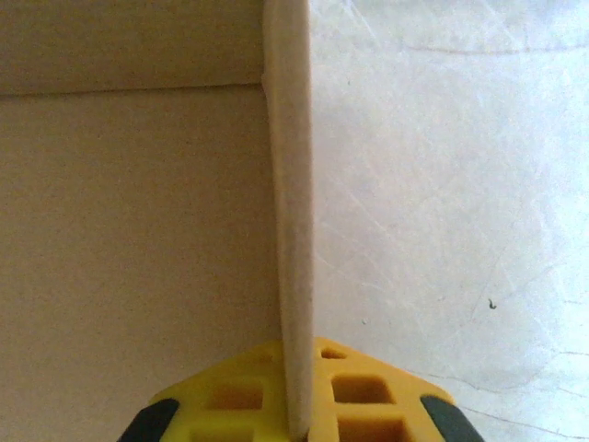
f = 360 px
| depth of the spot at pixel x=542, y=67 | 0.094 m. |
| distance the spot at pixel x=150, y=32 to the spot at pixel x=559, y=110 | 0.103 m. |
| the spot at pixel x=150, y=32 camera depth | 0.068 m. |
